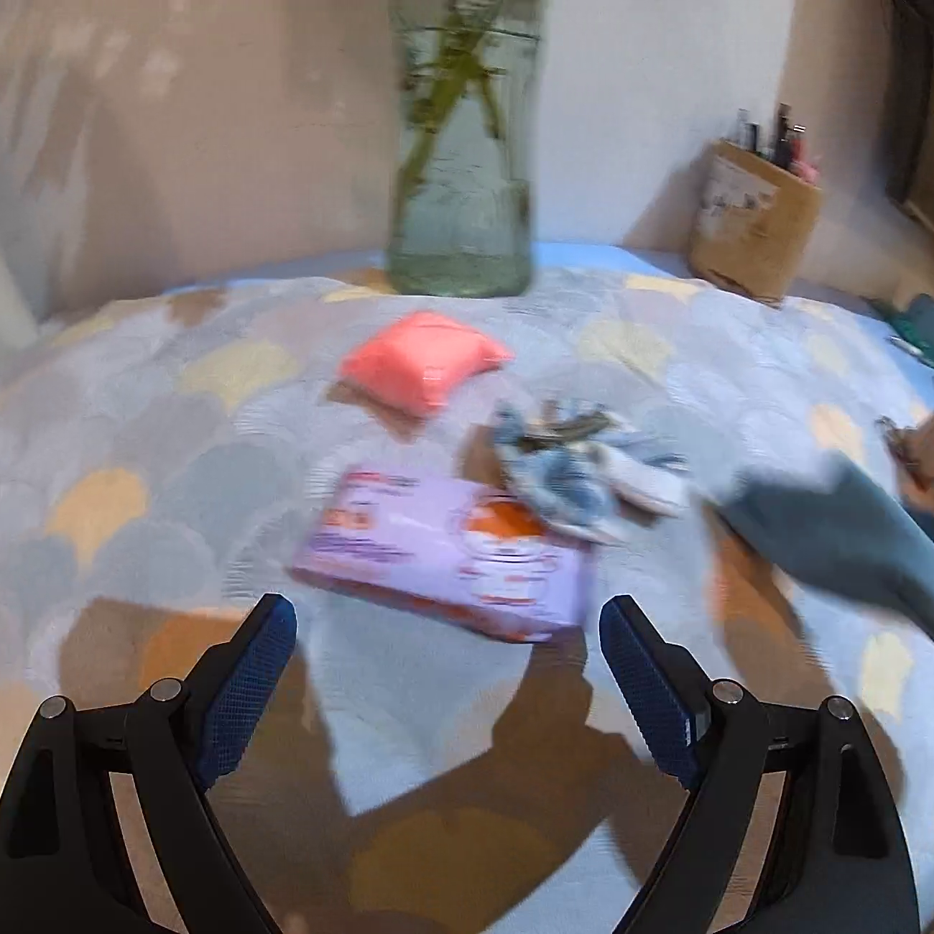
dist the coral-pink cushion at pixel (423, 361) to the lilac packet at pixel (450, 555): 74 millimetres
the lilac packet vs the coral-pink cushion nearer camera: The lilac packet
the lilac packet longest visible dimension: 80 millimetres
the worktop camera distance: 159 millimetres
